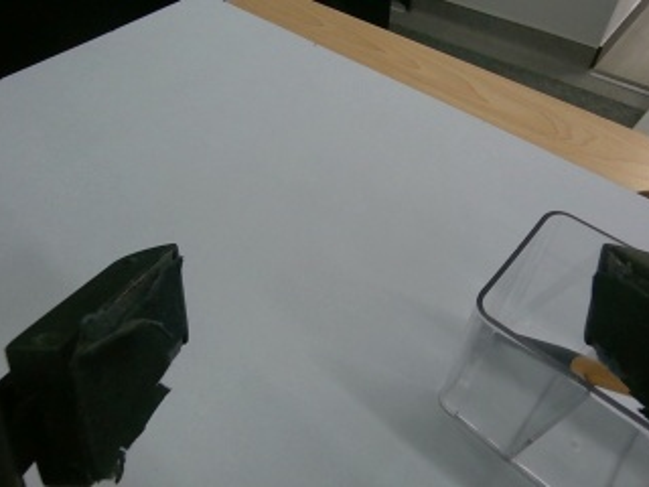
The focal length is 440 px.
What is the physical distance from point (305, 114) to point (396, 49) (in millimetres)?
167

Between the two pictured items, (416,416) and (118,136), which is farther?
(118,136)

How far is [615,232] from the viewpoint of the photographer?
0.935ft

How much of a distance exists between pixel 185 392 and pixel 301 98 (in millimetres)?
269

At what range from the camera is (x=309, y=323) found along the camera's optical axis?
0.857 ft

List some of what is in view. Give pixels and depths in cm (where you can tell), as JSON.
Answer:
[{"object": "white table sheet", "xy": [303, 183], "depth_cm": 33.3}, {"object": "small clear plastic box", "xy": [532, 356]}]

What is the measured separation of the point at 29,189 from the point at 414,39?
1.601 metres

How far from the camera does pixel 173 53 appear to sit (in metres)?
0.459

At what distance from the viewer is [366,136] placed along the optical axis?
361 millimetres

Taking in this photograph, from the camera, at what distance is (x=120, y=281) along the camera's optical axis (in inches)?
2.92

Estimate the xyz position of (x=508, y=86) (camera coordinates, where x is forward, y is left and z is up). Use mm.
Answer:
(424, -181, 155)

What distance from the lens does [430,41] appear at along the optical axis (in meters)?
1.634

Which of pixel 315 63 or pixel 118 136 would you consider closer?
pixel 118 136

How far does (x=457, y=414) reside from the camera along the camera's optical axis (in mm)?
222

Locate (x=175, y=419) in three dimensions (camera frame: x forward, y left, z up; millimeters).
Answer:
(234, 78, -92)

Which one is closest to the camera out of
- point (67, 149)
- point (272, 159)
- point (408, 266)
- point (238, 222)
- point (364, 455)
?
point (364, 455)

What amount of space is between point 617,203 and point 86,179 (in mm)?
396

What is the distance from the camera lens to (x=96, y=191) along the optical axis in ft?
1.124
